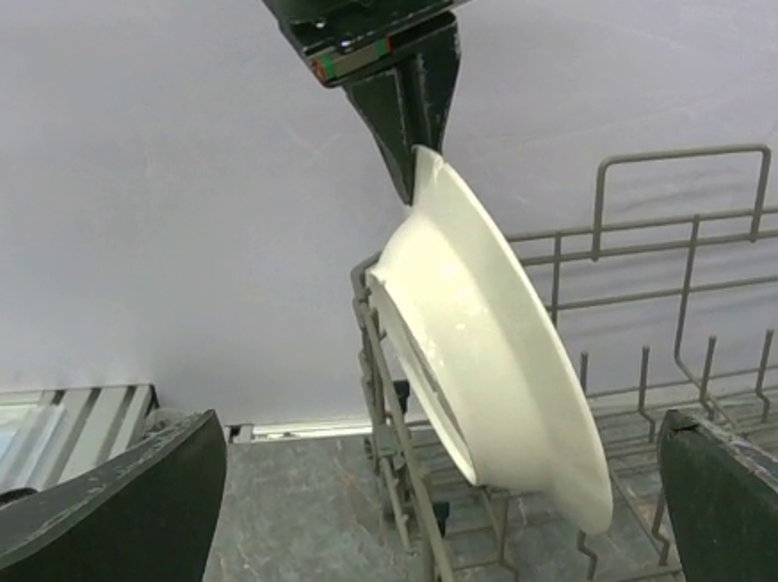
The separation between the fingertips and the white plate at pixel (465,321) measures 0.176 m.
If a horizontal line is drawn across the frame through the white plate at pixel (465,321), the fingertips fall below it.
